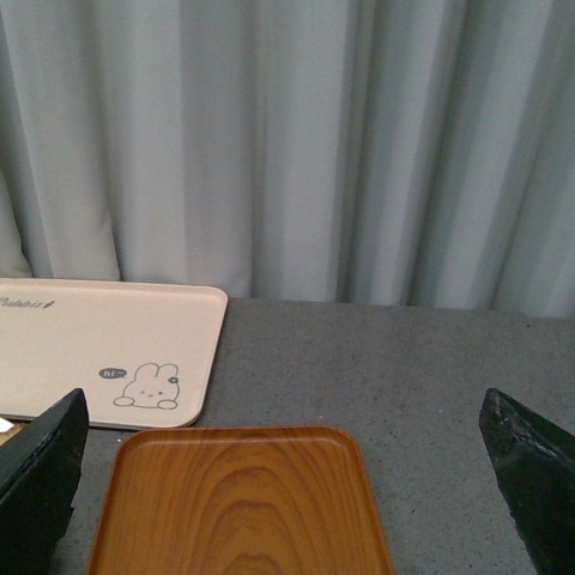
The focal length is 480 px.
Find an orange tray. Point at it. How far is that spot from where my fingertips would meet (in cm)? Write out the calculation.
Where the fingertips would meet: pixel (272, 400), depth ~ 10.0 cm
Orange tray: pixel (204, 500), depth ~ 40.6 cm
Ahead = object depth - fingertip depth = 40.6 - 10.0 = 30.6 cm
Right of the fingertips ~ -3.4 cm
Down from the fingertips ~ 15.4 cm
Distance = sqrt(ahead**2 + right**2 + down**2) = sqrt(30.6**2 + (-3.4)**2 + 15.4**2) = 34.4 cm
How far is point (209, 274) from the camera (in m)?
0.69
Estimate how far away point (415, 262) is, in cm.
68.7
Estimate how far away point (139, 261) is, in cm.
70.1
